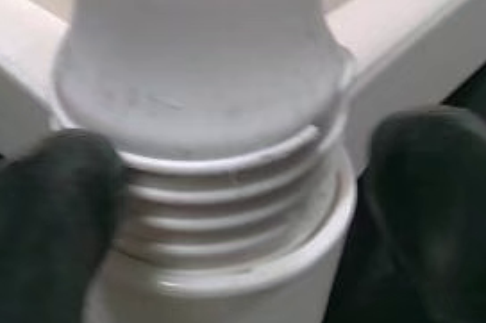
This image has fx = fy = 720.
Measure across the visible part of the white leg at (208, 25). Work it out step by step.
Actual size ≈ 3.2 cm
Edge pixels: (72, 25), (324, 25)
Size in pixels = 324 - 72 = 252 px
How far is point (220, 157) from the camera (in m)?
0.089
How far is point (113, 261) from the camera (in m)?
0.105
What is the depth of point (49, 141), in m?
0.090
